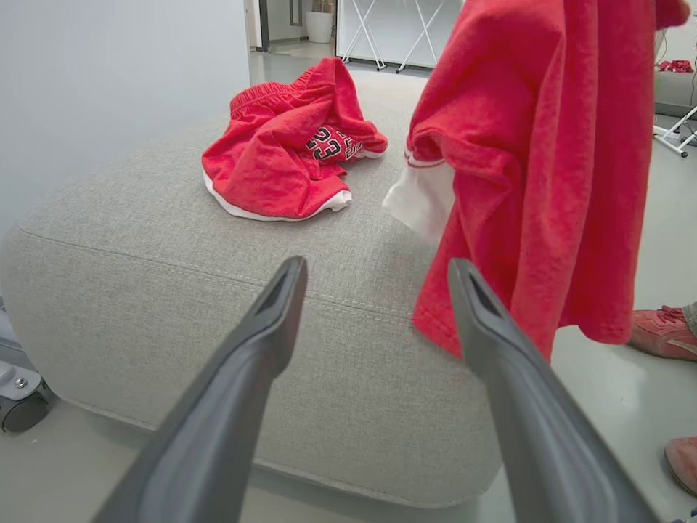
Input: Can the hand, opened 40 cm, get around the cloth @ column 298, row 131? Return JSON.
Output: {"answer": true}
